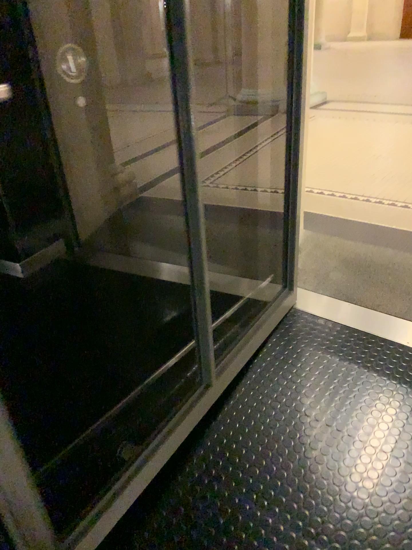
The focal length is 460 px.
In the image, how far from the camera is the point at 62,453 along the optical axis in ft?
4.29

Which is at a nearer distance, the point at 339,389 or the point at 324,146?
the point at 339,389

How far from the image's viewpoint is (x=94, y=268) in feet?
3.28

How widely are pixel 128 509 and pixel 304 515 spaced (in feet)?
1.57

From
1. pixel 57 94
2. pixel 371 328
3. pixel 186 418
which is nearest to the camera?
pixel 57 94

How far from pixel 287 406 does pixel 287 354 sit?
10.0 inches

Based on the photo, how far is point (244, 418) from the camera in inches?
58.3

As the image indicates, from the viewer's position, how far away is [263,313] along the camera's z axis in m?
1.82

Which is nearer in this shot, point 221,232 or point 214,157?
point 214,157

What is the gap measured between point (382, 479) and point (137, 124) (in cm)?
115

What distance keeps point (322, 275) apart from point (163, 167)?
1.32 metres

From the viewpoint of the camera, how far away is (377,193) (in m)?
3.12

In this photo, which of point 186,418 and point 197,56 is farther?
point 186,418

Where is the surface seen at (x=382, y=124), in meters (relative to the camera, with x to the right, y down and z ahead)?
(1.79, -1.46, 4.62)

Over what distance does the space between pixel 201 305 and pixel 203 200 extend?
1.07 ft

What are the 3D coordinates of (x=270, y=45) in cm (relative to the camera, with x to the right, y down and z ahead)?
(23, -79, 161)

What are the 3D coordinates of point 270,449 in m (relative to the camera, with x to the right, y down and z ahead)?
(0.20, 0.54, 1.37)

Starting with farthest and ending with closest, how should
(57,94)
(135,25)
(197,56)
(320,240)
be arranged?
(320,240) > (197,56) > (135,25) > (57,94)

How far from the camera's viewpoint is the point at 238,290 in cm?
162

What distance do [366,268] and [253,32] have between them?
1232 mm

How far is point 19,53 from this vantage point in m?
0.85

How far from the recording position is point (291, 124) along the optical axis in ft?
6.09

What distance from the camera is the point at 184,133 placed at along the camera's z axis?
3.58 ft
